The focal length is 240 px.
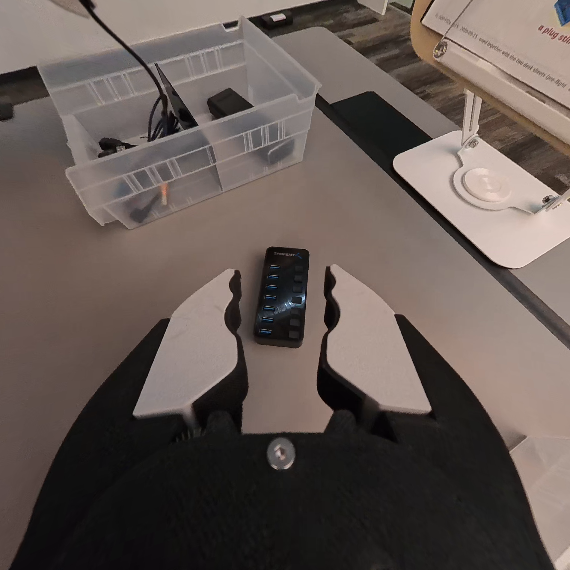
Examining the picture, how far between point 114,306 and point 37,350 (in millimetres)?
81

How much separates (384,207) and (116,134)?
0.426 metres

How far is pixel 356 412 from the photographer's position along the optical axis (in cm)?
6.6

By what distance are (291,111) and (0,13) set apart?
8.907 feet

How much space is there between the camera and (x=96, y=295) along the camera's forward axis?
0.276m

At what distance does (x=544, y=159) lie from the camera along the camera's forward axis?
1431mm

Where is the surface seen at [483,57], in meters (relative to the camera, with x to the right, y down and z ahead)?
(0.179, -0.205, 0.217)

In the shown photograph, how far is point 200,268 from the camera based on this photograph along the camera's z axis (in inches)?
11.45

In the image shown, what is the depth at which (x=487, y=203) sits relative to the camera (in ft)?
1.067

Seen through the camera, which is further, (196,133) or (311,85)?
(311,85)

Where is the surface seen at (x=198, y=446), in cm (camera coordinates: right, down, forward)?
(-1.8, 3.4, 5.1)

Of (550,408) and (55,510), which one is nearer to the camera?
(55,510)

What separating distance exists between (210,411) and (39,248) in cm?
38.0

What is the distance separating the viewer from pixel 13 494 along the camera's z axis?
0.199 meters

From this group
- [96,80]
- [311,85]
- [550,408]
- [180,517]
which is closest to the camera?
[180,517]

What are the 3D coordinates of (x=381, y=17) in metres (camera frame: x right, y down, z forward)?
(0.922, -2.575, 2.313)

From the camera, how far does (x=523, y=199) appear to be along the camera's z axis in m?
0.331

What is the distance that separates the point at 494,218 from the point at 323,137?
27.4cm

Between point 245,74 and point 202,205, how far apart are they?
0.835 feet

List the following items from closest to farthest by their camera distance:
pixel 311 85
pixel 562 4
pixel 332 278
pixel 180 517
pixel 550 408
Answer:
1. pixel 180 517
2. pixel 332 278
3. pixel 562 4
4. pixel 550 408
5. pixel 311 85

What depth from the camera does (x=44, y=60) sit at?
178.5 cm

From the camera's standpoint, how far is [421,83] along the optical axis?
1806mm

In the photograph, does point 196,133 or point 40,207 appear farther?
point 40,207
